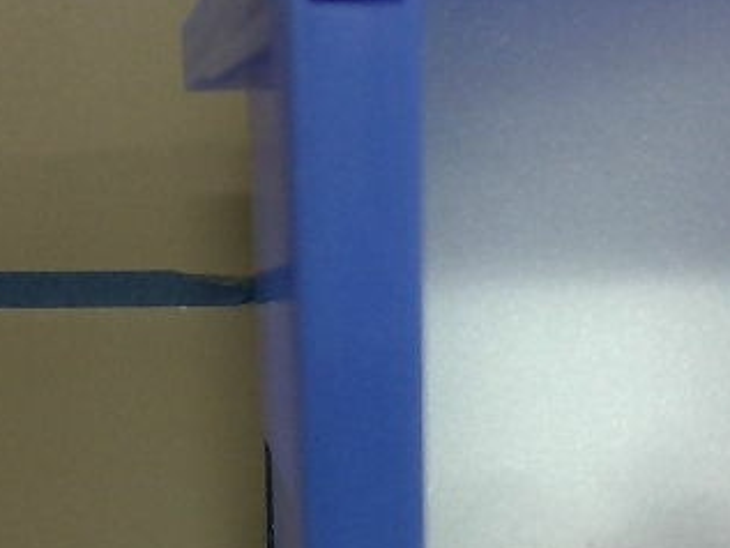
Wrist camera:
(1) Work out how much farther the point at <206, 457> lies from the camera than the point at <546, 544> does.
Solution: Approximately 47 millimeters.
(2) What is the true 3D distance from the point at <97, 385> to the point at <33, 157>?
Solution: Approximately 64 millimeters.
(3) what depth is the point at <473, 539> at
Solution: Approximately 247 millimeters.
(4) Tell me the distance between the camera and the point at <33, 157>.
Solution: Approximately 283 millimeters.
(5) What's the distance between the point at <206, 457> and the point at <546, 544>?
Solution: Approximately 100 millimeters.
(6) Estimate the real-world distance between the point at <222, 176> and the point at <473, 539>.
Solution: Approximately 118 millimeters.
(7) Please tell me the depth of the point at <222, 176> as seen from the camera.
Solution: Approximately 292 millimeters.
(8) Find the depth of the point at <97, 385>.
Solution: Approximately 290 millimeters.
